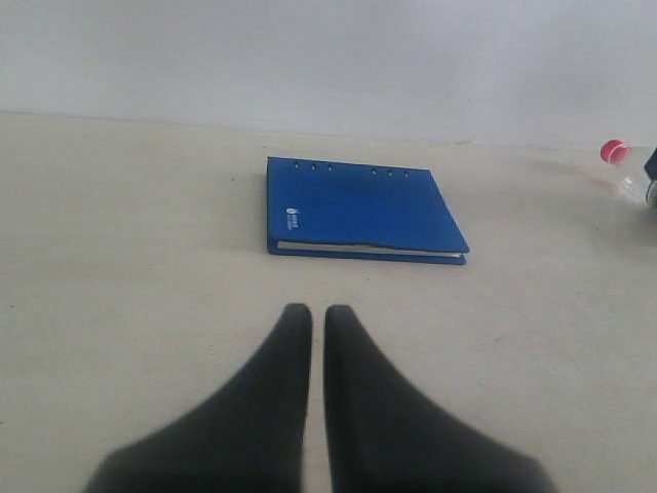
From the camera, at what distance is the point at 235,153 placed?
2.067ft

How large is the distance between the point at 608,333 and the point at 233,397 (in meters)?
0.45

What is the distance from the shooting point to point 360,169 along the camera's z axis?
593 millimetres

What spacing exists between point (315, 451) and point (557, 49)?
0.62 meters

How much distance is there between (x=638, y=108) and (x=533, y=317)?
1.647 feet

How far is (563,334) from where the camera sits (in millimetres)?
429

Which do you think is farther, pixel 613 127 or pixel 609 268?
pixel 613 127

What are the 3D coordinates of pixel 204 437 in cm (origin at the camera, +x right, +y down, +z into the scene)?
(-1.5, 2.6, 6.1)

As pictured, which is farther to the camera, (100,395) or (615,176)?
(615,176)

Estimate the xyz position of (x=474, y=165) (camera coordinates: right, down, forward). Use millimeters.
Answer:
(205, -80, 701)

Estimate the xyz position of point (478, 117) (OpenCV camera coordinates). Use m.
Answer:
(0.221, -0.154, 0.735)

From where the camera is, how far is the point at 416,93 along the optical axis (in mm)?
699

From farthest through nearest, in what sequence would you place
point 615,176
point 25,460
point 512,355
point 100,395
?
point 615,176 > point 512,355 > point 100,395 > point 25,460

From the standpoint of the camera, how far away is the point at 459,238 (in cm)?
50.0

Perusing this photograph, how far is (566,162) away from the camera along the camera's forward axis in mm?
754

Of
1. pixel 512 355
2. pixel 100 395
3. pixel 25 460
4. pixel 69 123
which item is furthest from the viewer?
pixel 69 123

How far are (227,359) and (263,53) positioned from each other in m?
0.42

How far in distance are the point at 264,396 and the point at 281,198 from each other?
44.1 cm

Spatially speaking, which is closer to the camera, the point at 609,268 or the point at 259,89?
the point at 609,268

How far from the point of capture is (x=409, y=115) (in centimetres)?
71.8

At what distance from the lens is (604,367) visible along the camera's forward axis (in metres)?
0.40

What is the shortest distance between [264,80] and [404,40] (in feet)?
0.62

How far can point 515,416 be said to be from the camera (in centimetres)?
34.9
